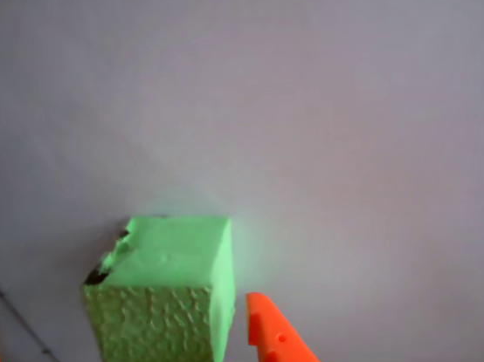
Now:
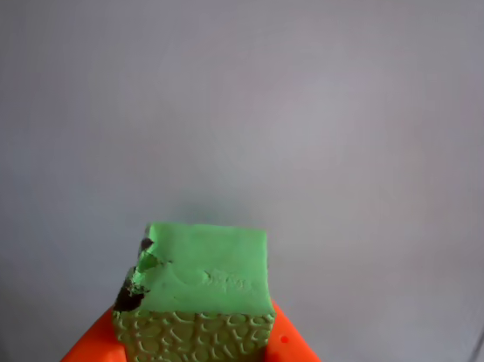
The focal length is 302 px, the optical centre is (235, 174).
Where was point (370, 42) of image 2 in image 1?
[403, 246]
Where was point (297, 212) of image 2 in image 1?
out of view
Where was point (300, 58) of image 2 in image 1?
[341, 262]
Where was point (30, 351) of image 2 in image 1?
out of view
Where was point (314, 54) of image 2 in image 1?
[353, 258]
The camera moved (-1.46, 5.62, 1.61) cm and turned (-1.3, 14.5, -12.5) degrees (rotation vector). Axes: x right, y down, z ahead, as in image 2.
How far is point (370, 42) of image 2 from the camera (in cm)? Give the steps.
Same point in image 1: (403, 246)
Lens distortion: small
Corrected for the turn = (403, 246) rotated by (1.3, -14.5, 12.5) degrees = (297, 256)
Parallax in y = 256 - 42 = 214 px
Pixels from centre = 256 - 174 = 82 px
Depth = (focal length * move down - pixels from centre * move ahead) / parallax = (302 * 5.62 - 82 * 1.61) / 214 = (1697.24 - 132.02) / 214 = 1565.22 / 214 = 7.3 cm
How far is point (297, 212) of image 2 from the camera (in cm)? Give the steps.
Same point in image 1: out of view, so can't triangulate
Estimated depth ~ 9.6 cm
